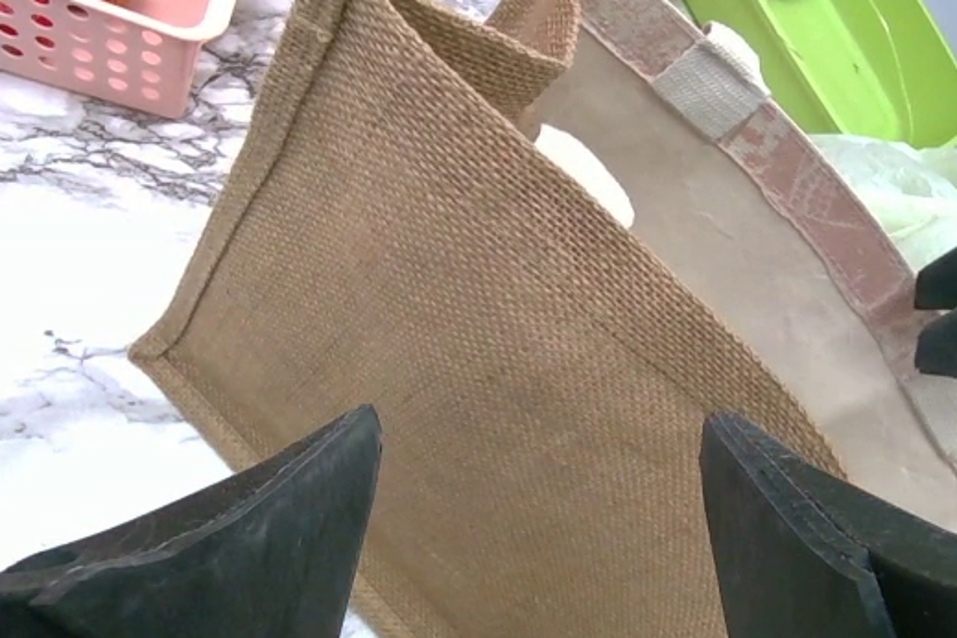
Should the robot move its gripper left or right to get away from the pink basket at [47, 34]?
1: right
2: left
1: right
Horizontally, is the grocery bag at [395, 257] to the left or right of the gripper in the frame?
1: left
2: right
1: left
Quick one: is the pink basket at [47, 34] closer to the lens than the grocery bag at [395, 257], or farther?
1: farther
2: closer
1: farther
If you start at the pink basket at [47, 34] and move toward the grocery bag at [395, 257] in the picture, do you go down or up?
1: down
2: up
1: down
